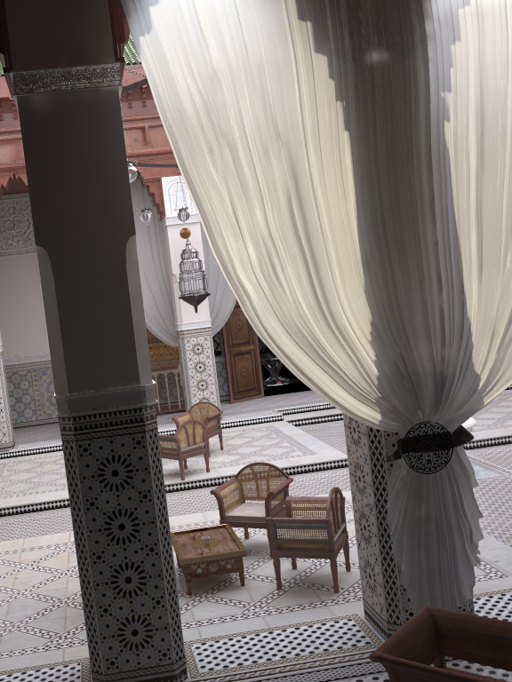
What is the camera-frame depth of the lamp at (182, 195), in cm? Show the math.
Edges: (178, 173), (184, 222)
True size parallel to the image plane: about 30.8 cm
Size in the image = sqrt((184 - 178)^2 + (222 - 173)^2) = 49 px
Focal length: about 790 px
Distance from the camera = focal length * true size / size in the image = 790 * 30.8 / 49 = 496.6 cm
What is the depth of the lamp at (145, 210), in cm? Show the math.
Edges: (139, 166), (143, 222)
True size parallel to the image plane: about 33.5 cm
Size in the image = sqrt((143 - 139)^2 + (222 - 166)^2) = 56 px
Distance from the camera = focal length * true size / size in the image = 790 * 33.5 / 56 = 472.6 cm
